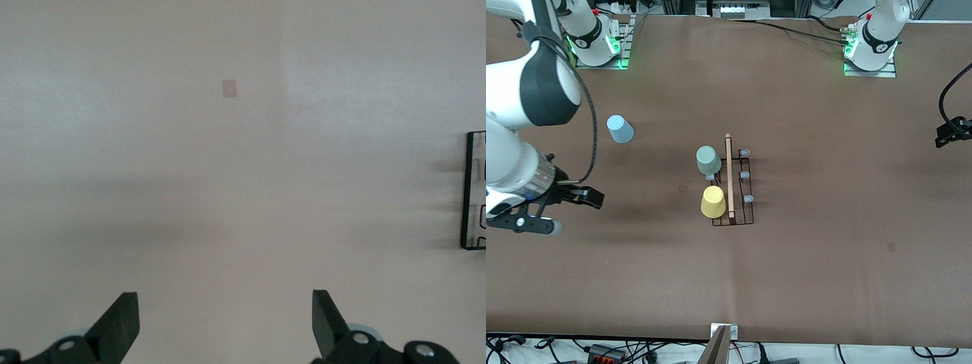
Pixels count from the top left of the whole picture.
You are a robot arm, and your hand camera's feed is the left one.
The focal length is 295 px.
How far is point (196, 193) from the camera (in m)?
0.543
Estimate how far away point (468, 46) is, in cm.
51.0
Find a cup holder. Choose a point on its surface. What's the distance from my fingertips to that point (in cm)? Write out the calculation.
Where the fingertips would meet: pixel (226, 296), depth ≈ 16.4 cm
Cup holder: pixel (474, 189), depth ≈ 55.0 cm
Ahead = object depth - fingertip depth = 55.0 - 16.4 = 38.6 cm
Right of the fingertips ≈ 44.2 cm
Down from the fingertips ≈ -5.3 cm
Straight-line distance = √(ahead² + right² + down²) = √(38.6² + 44.2² + (-5.3)²) = 58.9 cm
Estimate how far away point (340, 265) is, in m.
0.569
